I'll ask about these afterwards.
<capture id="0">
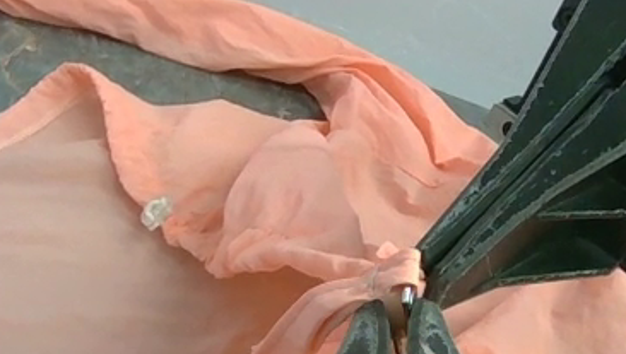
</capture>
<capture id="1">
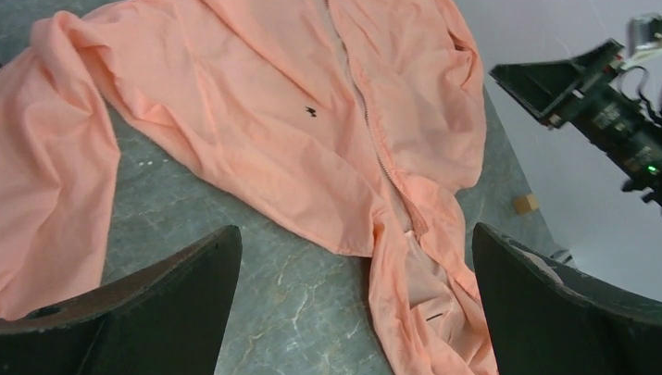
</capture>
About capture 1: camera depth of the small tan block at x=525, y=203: 722 mm
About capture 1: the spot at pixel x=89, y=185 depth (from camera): 322 mm
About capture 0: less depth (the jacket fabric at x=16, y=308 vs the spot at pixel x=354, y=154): the jacket fabric at x=16, y=308
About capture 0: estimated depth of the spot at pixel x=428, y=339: 115 mm
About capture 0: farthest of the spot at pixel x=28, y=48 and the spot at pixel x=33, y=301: the spot at pixel x=28, y=48
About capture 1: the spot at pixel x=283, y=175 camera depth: 435 mm
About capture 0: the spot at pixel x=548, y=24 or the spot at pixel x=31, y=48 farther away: the spot at pixel x=548, y=24
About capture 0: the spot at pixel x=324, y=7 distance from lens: 659 mm
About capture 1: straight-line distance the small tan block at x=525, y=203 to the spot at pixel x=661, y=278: 287 mm
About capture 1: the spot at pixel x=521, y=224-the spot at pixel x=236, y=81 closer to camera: the spot at pixel x=236, y=81
